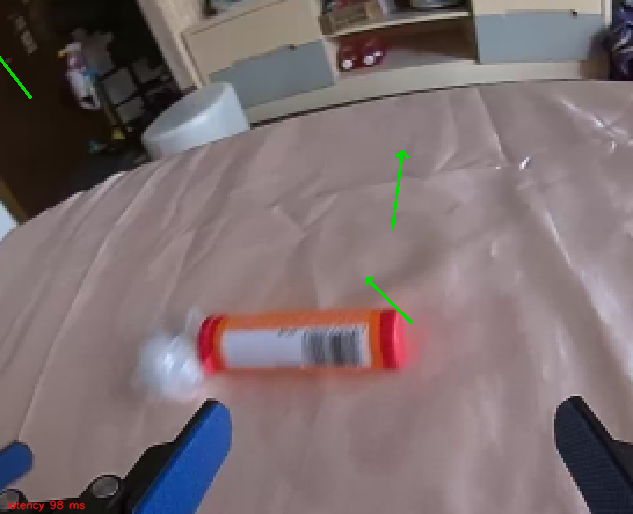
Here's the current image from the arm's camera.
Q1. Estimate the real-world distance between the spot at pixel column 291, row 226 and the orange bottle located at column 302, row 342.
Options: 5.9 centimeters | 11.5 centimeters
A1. 11.5 centimeters

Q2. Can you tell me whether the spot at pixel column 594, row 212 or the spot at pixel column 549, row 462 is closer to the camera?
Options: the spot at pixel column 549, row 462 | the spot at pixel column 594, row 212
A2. the spot at pixel column 549, row 462

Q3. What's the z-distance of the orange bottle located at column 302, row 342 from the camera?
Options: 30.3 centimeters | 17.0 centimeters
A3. 17.0 centimeters

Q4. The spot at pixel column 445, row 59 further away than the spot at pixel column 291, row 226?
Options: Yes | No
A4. Yes

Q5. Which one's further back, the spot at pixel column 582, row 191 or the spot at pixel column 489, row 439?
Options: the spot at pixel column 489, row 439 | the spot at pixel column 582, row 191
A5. the spot at pixel column 582, row 191

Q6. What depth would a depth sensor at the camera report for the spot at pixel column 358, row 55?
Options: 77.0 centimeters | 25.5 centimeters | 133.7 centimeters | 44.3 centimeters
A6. 133.7 centimeters

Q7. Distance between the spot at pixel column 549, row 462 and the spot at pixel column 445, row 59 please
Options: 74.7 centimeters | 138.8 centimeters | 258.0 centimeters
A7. 138.8 centimeters

